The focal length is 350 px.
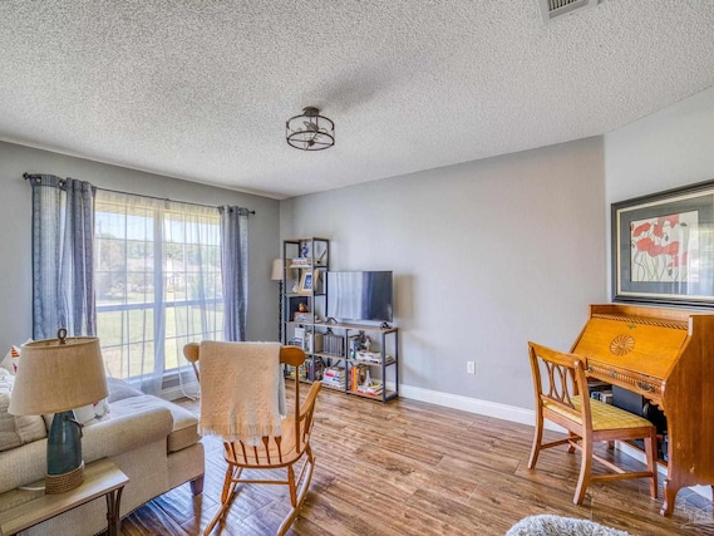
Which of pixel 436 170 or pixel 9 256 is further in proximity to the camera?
pixel 436 170

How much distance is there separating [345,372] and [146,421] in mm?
2433

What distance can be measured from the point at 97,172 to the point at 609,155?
14.7 ft

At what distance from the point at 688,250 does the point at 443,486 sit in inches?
84.6

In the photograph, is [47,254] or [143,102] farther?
[47,254]

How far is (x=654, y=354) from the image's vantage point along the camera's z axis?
2.18 meters

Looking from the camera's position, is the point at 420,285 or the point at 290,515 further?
the point at 420,285

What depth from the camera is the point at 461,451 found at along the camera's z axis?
2.70m

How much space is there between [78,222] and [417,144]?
3047 millimetres

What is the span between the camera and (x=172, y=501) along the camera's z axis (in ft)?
6.83

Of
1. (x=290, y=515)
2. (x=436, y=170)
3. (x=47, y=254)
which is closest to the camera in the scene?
(x=290, y=515)

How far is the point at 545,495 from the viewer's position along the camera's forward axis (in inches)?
84.7

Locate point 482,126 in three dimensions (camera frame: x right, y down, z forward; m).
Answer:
(0.94, -1.07, 2.66)

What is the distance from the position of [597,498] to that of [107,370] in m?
3.97

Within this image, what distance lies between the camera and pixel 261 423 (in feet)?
5.64

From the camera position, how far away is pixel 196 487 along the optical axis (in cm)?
213

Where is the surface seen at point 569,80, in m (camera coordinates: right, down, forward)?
(1.22, -1.08, 2.06)

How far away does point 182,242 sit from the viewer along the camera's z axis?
387 centimetres

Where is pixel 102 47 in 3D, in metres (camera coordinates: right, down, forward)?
(-1.23, -1.07, 1.65)

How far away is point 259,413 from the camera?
1.72m

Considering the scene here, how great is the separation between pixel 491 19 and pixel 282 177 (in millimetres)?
2823

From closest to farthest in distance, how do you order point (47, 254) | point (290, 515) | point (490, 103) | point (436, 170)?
point (290, 515) < point (490, 103) < point (47, 254) < point (436, 170)

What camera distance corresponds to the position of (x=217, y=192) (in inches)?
169
